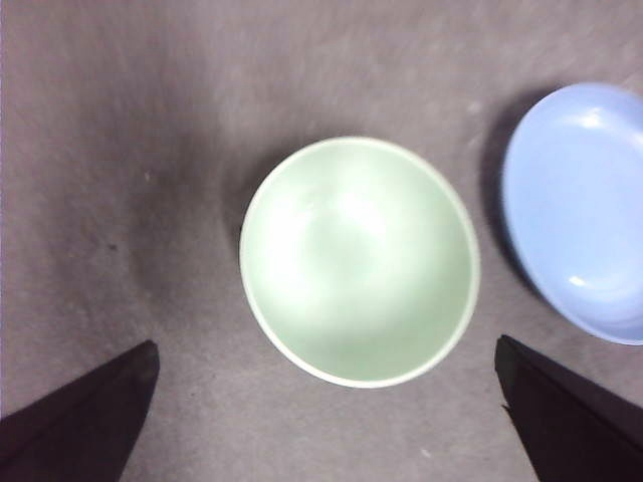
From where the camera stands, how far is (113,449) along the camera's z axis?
10.2 cm

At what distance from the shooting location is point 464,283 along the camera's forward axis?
0.27 m

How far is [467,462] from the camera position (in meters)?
0.30

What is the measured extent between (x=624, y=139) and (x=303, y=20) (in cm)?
27.5

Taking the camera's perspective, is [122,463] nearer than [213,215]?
Yes

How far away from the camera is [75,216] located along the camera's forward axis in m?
0.27

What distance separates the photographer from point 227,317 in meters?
0.28

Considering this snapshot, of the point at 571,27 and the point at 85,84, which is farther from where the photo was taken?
the point at 571,27

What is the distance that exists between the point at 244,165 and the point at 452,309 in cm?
15.9

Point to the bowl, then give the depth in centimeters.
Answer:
[360, 262], 30.1 centimeters

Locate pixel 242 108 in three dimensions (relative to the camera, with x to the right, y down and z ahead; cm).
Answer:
(-5.8, -8.8, 30.4)

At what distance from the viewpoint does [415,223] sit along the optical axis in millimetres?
295

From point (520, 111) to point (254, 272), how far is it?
0.838ft

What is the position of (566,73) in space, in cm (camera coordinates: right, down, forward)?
(19.8, -14.1, 38.4)

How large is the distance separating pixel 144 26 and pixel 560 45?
1.082 ft

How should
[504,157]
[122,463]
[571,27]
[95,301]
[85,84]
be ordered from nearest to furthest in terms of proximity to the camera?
[122,463], [95,301], [85,84], [504,157], [571,27]

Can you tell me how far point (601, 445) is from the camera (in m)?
0.08

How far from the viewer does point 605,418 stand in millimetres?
80

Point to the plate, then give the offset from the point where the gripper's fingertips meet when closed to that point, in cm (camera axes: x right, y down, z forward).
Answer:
(587, 211), offset (19.8, -5.3, 23.0)
